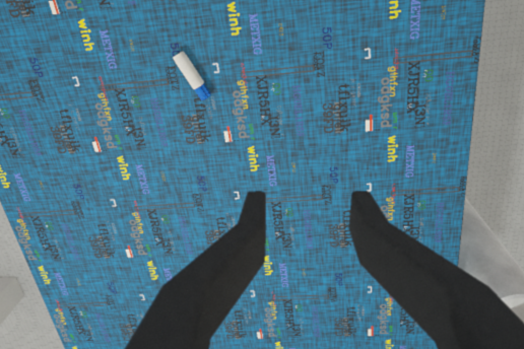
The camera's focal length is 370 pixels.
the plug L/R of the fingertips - Left
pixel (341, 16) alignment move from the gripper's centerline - 5.3 centimeters right; 5.2 centimeters up
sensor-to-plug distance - 39.3 centimeters
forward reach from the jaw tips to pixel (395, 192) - 26.6 centimeters
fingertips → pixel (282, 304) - 43.5 centimeters
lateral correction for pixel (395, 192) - 13.2 centimeters right
